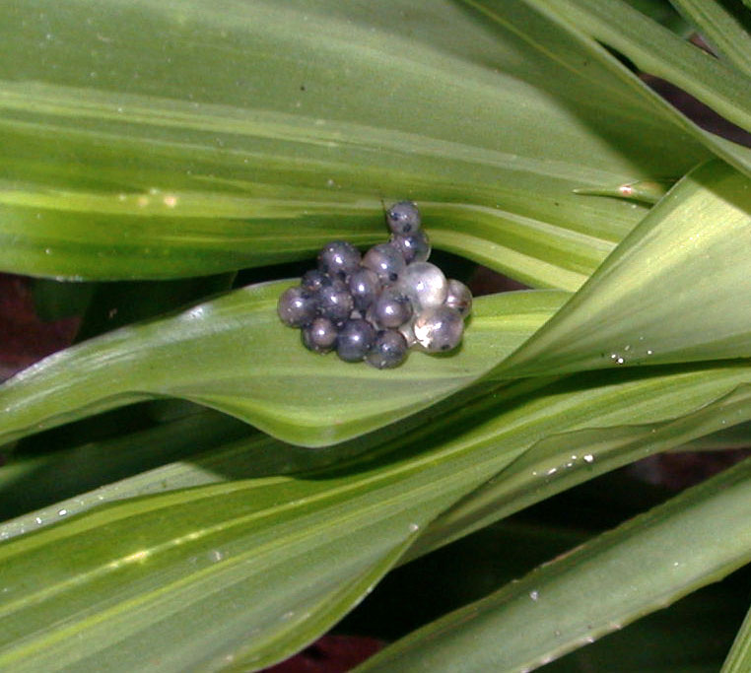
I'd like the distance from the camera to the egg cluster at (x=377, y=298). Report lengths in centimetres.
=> Approximately 13.7 cm.
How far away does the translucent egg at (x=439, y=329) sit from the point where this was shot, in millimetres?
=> The translucent egg at (x=439, y=329) sits about 133 mm away.
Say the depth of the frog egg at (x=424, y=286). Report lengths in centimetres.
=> Looks like 13.7 cm.
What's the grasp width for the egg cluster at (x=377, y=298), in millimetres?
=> Something like 18 mm.
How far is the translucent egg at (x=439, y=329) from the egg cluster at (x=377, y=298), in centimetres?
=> It comes to 0.8 cm.
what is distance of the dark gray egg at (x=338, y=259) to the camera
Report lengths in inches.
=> 5.3 in, roughly.
